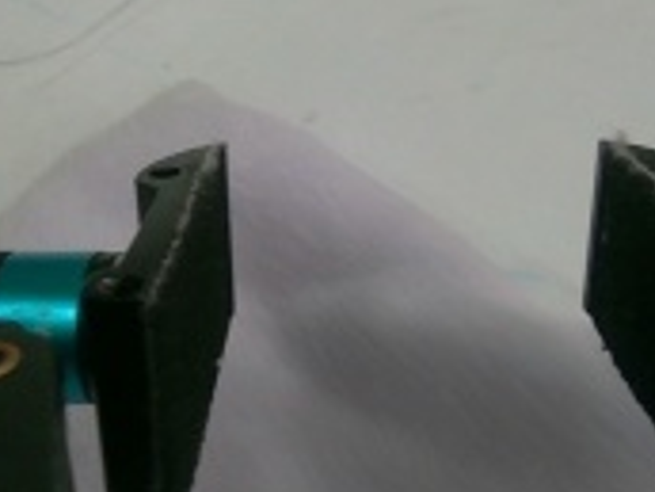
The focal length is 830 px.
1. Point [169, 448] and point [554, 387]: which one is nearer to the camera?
Point [169, 448] sits closer.
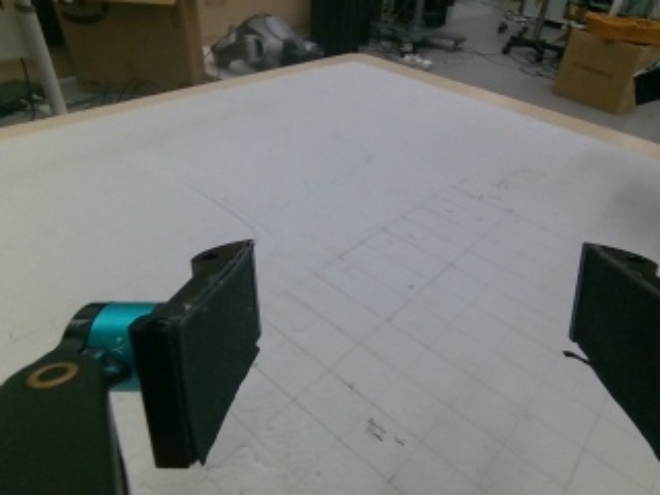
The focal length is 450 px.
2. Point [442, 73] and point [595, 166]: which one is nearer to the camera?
Point [595, 166] sits closer.
